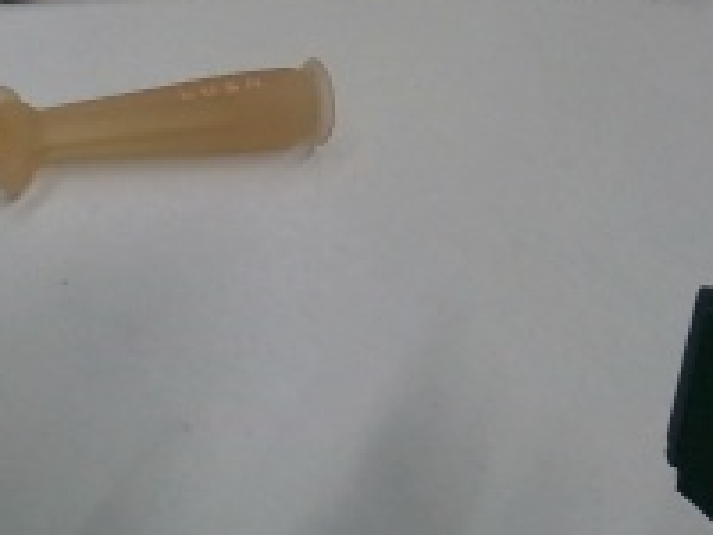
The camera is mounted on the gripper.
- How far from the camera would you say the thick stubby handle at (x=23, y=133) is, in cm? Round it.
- 16 cm
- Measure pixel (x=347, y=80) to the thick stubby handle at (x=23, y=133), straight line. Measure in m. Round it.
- 0.09 m
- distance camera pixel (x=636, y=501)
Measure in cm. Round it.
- 16 cm
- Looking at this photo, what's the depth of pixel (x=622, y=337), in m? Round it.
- 0.19 m
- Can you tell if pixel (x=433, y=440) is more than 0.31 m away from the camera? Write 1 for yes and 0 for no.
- 0
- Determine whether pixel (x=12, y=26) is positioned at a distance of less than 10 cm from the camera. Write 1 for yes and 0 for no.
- 0
